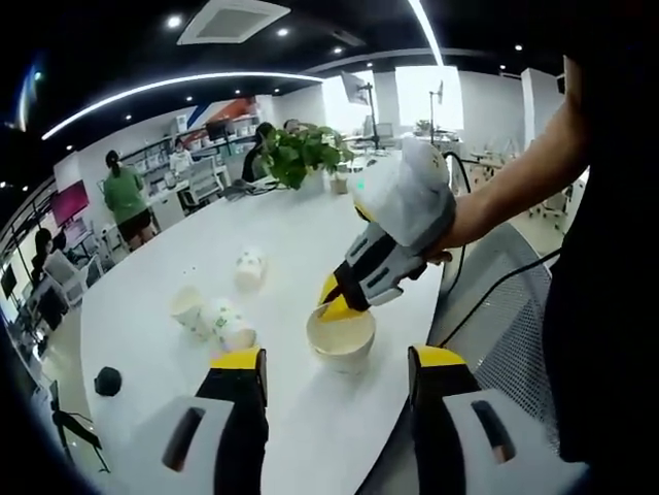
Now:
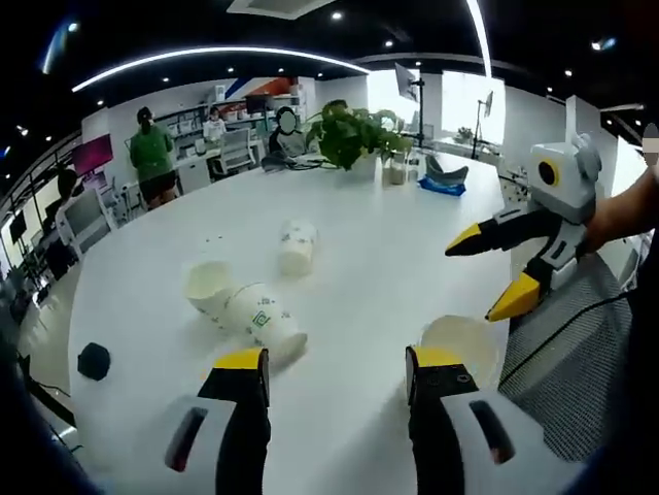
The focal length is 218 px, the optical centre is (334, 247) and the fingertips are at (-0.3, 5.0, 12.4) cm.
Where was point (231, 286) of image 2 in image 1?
[200, 302]
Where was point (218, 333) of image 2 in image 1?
[198, 340]
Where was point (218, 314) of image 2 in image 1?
[195, 324]
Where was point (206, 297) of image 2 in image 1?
[183, 312]
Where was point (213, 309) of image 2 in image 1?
[190, 321]
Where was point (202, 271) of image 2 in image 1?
[180, 295]
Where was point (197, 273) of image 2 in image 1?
[176, 297]
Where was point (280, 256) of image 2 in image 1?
[236, 276]
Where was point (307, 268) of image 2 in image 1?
[258, 283]
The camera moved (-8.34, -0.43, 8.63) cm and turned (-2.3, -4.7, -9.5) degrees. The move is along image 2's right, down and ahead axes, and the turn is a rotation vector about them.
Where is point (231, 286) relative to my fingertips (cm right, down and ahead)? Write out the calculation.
In image 1: (200, 302)
Lens distortion: too large to triangulate
Depth: about 23.7 cm
Right of the camera: about -12.3 cm
Down from the camera: about 4.6 cm
Offset = (right, down, depth) - fingertips = (-12.3, 4.6, 23.7) - (-0.3, 5.0, 12.4) = (-12.0, -0.4, 11.3) cm
Would the fingertips close on that exact spot? no
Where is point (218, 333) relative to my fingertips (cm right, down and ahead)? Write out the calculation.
In image 1: (198, 340)
Lens distortion: too large to triangulate
Depth: about 25.7 cm
Right of the camera: about -16.1 cm
Down from the camera: about 12.0 cm
Offset = (right, down, depth) - fingertips = (-16.1, 12.0, 25.7) - (-0.3, 5.0, 12.4) = (-15.8, 7.0, 13.3) cm
Would the fingertips close on that exact spot? no
